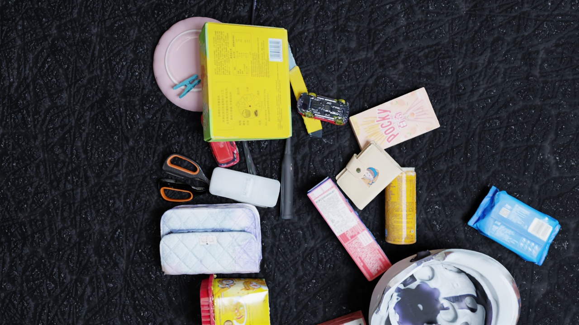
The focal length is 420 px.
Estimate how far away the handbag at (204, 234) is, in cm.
80.6
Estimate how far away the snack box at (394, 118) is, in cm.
81.4
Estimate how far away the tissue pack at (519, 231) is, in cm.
79.1
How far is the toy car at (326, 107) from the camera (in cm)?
81.0
